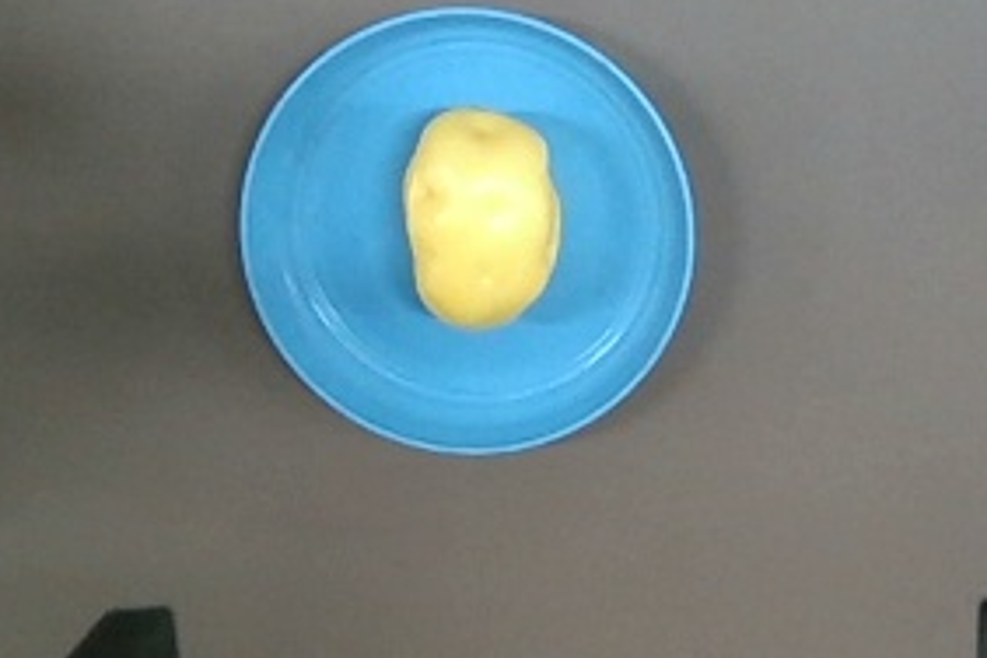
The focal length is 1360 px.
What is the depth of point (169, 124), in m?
0.606
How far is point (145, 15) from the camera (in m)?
0.599
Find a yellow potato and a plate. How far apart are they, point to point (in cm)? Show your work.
Yellow potato: at (477, 180), depth ≈ 55.1 cm
Plate: at (425, 383), depth ≈ 61.2 cm
Gap in the image plane ≈ 9.9 cm
Depth gap = 61.2 - 55.1 = 6.1 cm
Total distance = √(gap in the image plane² + depth gap²) = √(9.9² + 6.1²) = 11.6 cm
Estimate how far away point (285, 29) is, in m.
0.598
